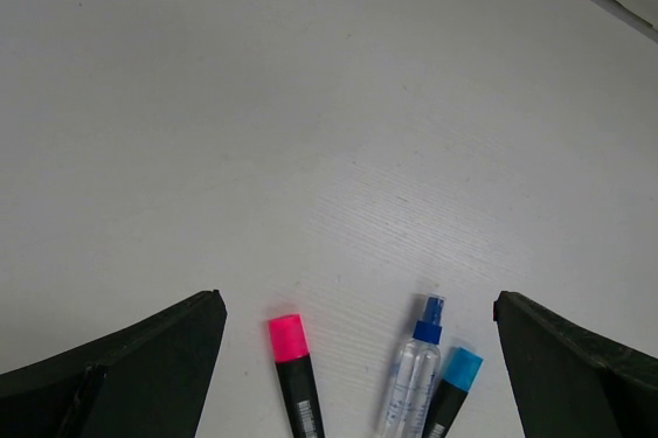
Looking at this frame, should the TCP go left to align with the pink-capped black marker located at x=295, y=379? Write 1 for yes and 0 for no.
1

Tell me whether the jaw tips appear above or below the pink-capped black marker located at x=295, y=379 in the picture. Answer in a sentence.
In the picture, the jaw tips are above the pink-capped black marker located at x=295, y=379.

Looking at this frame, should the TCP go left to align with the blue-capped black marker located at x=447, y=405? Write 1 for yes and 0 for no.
0

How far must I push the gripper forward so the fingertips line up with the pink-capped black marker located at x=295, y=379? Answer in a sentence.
Depth-wise, along the approach, the pink-capped black marker located at x=295, y=379 lies in front of the fingers by 6.5 cm.

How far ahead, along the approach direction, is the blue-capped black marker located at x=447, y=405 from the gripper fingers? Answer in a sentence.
Depth-wise, along the approach, the blue-capped black marker located at x=447, y=405 lies in front of the fingers by 6.1 cm.

